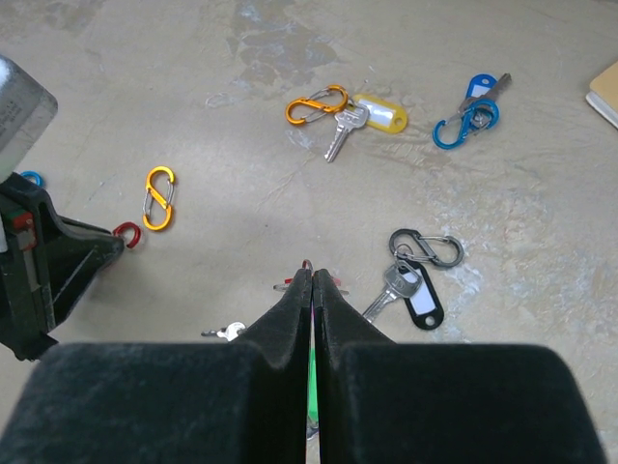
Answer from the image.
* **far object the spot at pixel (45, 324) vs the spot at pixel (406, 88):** the spot at pixel (406, 88)
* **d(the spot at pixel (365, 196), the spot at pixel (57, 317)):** 21.6 cm
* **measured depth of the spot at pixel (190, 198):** 29.4 cm
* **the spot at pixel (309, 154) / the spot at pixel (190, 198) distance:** 9.8 cm
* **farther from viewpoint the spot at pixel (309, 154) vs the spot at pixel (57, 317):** the spot at pixel (309, 154)
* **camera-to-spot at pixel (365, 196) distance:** 28.3 cm
